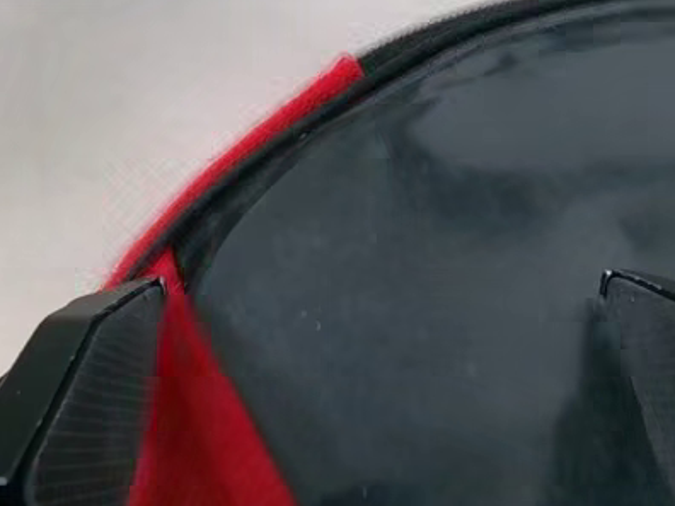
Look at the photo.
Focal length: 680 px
Operator: What is the Euclidean distance between pixel x=669, y=21 and the table tennis paddle at pixel x=525, y=174? Give it in inches.
Robot: 1.7 inches.
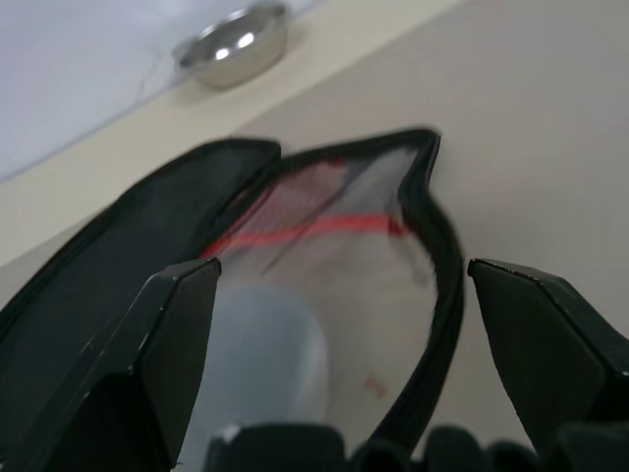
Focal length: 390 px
Operator: What is the Euclidean distance between pixel x=167, y=94 and pixel x=495, y=323? Give it in inches.
Robot: 23.1 inches.
